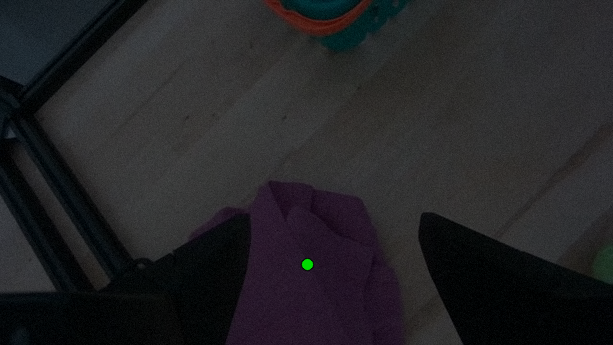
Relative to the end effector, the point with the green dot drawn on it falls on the left.
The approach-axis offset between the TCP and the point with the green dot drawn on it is 10.0 centimetres.
